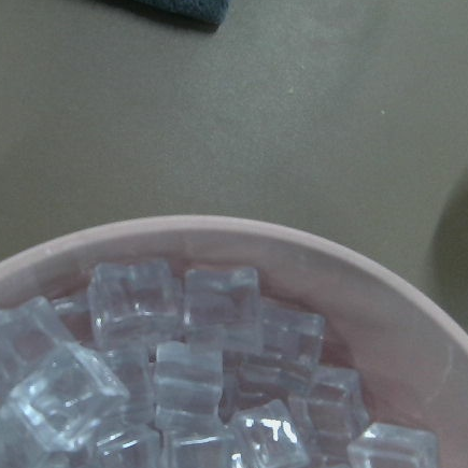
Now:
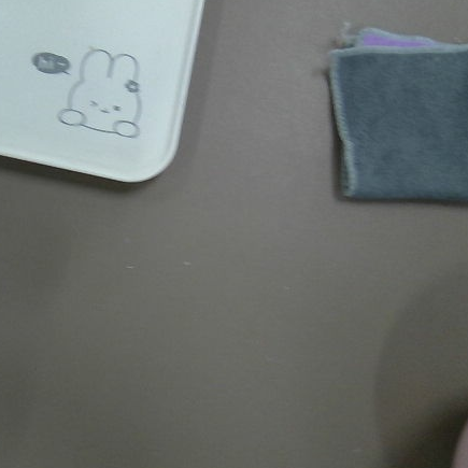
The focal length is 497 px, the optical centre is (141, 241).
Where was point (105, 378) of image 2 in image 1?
out of view
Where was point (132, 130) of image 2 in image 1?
out of view
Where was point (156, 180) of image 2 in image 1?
out of view
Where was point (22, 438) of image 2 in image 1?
out of view
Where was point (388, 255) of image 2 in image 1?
[10, 66]
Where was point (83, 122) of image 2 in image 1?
out of view
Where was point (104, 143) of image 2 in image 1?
out of view
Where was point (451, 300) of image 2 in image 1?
[95, 163]
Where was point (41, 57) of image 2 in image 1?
out of view
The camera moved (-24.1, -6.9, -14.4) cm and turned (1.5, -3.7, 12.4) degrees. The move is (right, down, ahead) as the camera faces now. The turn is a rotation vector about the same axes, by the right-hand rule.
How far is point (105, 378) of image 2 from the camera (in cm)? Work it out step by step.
Same point in image 1: out of view, so can't triangulate
Estimated depth ≈ 35.0 cm
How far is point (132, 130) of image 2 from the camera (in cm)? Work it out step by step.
Same point in image 1: out of view, so can't triangulate
Estimated depth ≈ 37.1 cm
